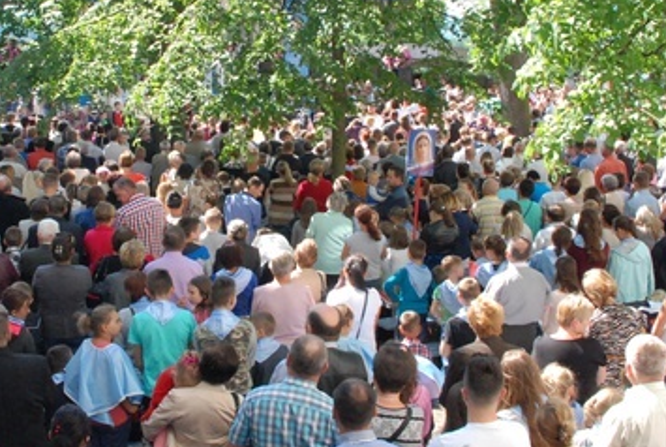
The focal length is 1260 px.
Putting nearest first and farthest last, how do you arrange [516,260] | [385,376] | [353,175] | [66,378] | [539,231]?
[385,376], [66,378], [516,260], [539,231], [353,175]

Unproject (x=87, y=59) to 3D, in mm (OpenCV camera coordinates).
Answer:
(-2920, -1949, 14770)

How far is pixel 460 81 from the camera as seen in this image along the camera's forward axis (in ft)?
46.8

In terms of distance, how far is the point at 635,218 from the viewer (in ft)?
38.1

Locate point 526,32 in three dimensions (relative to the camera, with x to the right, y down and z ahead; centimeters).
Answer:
(133, -131, 873)

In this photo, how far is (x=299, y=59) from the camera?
13411mm

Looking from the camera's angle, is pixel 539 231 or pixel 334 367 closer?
pixel 334 367

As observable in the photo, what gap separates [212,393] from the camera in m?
6.06

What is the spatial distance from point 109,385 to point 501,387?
229 centimetres

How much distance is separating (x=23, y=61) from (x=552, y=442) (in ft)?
41.4

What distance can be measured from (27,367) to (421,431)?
195cm

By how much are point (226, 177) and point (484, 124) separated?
32.0 feet

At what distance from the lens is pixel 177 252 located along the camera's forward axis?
343 inches

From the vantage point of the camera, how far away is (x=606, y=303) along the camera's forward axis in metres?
7.69

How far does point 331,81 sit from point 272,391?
330 inches

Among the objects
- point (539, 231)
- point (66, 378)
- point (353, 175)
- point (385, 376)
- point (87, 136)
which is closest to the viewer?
point (385, 376)

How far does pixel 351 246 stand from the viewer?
34.2ft

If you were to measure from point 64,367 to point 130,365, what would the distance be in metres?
0.52

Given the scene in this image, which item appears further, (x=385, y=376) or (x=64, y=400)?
(x=64, y=400)

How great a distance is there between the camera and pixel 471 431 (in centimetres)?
526

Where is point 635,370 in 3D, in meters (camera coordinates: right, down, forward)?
(1.36, 0.66, 5.85)

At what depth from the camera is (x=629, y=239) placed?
9.56m

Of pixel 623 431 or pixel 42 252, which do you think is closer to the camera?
pixel 623 431
